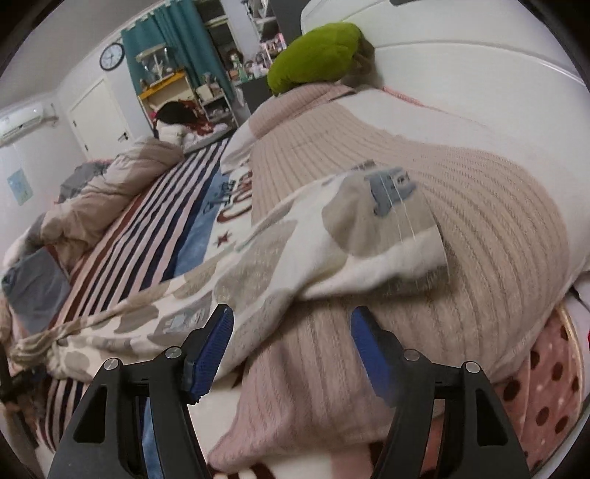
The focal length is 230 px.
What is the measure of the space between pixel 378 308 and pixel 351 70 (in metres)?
0.650

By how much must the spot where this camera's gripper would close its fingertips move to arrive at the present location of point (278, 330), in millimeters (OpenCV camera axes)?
(-8, 18, 18)

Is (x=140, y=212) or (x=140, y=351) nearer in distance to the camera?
(x=140, y=351)

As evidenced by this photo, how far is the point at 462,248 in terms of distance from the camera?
0.354ft

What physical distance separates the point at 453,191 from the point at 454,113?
12.68 inches

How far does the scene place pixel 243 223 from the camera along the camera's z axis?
41.1cm

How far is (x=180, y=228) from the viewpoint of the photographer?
505 mm

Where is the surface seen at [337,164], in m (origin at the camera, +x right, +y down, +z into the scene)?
(0.070, -0.121, 0.299)

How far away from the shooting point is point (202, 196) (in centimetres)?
59.7

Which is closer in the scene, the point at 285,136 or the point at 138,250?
the point at 285,136

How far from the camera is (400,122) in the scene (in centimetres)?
32.2

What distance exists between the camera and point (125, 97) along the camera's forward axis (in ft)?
6.314

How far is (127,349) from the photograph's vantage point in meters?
0.228

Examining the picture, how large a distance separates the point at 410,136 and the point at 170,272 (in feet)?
1.546

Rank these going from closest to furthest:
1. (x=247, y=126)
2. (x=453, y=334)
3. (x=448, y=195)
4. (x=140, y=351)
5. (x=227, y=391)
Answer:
(x=453, y=334), (x=448, y=195), (x=227, y=391), (x=140, y=351), (x=247, y=126)

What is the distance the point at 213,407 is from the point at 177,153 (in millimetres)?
1261

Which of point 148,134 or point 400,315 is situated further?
point 148,134

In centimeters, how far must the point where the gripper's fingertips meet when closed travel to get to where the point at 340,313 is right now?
3.1

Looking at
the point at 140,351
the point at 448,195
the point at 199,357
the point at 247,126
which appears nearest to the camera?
the point at 199,357

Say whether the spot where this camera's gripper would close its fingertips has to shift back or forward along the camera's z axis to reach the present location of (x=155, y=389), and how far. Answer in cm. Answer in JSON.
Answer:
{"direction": "back", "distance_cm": 7.7}

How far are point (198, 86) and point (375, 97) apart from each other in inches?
103.45

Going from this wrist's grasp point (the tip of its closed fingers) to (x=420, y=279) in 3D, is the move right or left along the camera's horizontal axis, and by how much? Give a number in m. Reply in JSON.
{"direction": "right", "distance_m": 0.070}

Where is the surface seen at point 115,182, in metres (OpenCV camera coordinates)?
(-0.794, -0.315, 0.783)

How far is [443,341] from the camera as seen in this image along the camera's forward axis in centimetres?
9.3

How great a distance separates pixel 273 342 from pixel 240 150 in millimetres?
636

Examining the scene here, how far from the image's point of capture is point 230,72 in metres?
2.100

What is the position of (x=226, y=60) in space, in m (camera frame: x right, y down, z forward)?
(-0.771, -2.354, 1.988)
